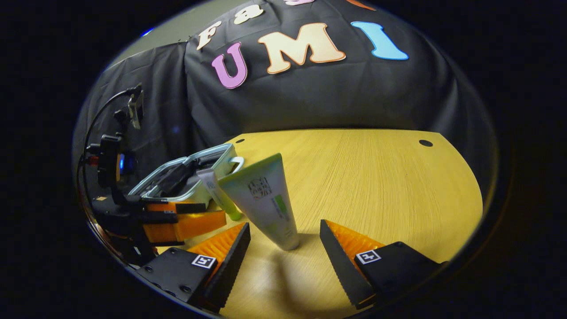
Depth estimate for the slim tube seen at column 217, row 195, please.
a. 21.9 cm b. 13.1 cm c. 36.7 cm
a. 21.9 cm
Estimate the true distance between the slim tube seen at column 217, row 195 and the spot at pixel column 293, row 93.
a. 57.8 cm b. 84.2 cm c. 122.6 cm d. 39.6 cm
a. 57.8 cm
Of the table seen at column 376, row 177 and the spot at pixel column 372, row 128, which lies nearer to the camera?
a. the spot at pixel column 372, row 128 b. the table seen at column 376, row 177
b. the table seen at column 376, row 177
